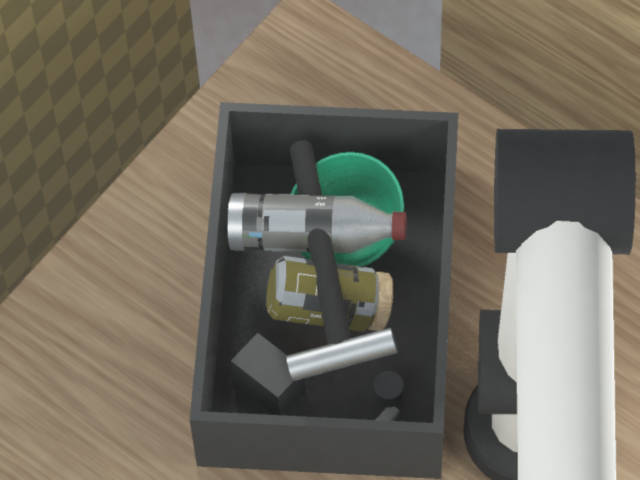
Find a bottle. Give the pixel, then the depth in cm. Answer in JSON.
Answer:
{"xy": [305, 215], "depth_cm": 282.3}

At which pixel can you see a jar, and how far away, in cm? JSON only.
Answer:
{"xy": [303, 298], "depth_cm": 278.0}

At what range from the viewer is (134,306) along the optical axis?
9.623ft

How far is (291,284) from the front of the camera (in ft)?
9.111

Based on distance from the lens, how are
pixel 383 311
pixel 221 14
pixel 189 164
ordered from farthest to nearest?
pixel 221 14 → pixel 189 164 → pixel 383 311

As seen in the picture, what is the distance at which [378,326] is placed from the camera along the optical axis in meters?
2.814

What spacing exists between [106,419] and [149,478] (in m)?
0.084

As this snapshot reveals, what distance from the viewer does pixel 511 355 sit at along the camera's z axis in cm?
258.8

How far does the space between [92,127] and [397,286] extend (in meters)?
0.606

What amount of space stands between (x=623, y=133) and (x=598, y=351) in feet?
0.613

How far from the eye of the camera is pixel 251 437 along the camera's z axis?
276.4 cm

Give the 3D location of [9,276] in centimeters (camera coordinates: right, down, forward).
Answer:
(-39.7, 4.7, 341.8)

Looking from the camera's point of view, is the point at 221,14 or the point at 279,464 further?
the point at 221,14

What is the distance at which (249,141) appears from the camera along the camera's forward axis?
296.4 cm

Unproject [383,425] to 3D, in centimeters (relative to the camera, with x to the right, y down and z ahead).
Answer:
(6.5, 18.9, 272.8)

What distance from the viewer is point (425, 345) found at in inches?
114.15

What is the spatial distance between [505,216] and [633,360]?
0.714 m

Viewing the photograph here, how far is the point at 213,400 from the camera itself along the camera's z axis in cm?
287.4

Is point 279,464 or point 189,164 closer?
point 279,464
